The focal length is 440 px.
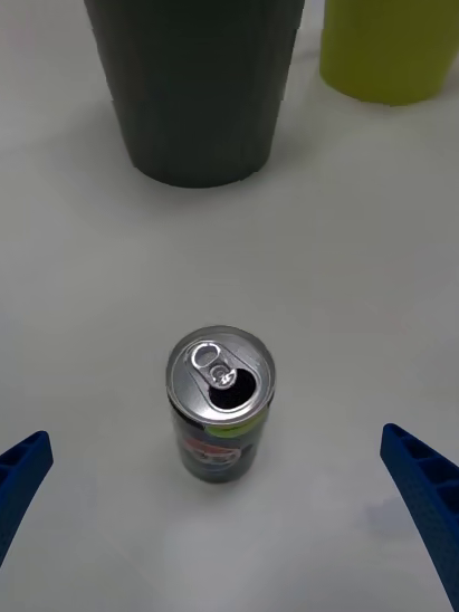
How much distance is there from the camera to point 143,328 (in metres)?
0.344

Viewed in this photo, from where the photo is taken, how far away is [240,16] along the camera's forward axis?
31.5 centimetres

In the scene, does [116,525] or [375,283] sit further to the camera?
[375,283]

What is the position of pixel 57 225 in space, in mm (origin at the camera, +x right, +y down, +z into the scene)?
(-160, -75, 406)

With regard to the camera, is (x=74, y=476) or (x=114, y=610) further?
(x=74, y=476)

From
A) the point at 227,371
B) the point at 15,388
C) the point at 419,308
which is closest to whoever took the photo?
the point at 227,371

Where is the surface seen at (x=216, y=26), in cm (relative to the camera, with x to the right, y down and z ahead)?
(-1.0, -20.0, 31.6)

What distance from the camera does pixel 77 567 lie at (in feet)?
0.818

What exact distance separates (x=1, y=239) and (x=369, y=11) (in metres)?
0.437

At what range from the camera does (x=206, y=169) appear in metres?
0.421

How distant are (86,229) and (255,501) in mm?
277

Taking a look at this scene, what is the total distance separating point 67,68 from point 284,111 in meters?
0.287

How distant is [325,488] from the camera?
27.9 centimetres

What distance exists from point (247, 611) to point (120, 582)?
0.244ft

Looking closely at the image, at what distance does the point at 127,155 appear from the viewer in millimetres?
467

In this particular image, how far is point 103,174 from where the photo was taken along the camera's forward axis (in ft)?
1.473

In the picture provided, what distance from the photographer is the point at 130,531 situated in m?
0.262

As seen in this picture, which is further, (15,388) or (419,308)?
(419,308)

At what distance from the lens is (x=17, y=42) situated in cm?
60.0

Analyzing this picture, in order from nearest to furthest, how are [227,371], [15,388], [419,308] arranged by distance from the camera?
[227,371], [15,388], [419,308]

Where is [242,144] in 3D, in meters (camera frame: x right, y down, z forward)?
(0.012, -0.151, 0.413)

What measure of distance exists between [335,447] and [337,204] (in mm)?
239

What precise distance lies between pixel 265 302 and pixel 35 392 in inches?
7.43
